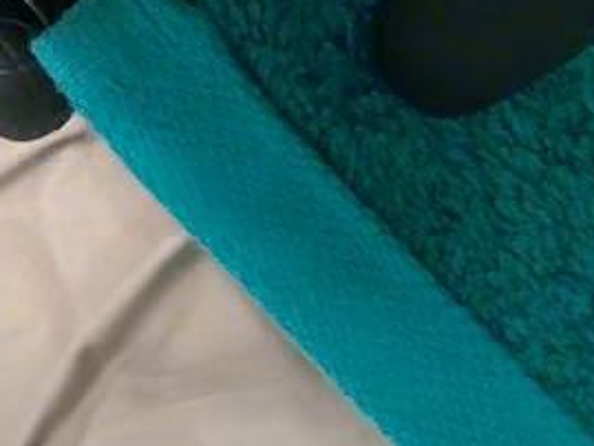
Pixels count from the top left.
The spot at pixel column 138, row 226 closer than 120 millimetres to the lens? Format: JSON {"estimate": false}
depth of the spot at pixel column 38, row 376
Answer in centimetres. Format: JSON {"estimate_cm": 25.5}
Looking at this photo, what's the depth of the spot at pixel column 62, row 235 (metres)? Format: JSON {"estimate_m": 0.277}
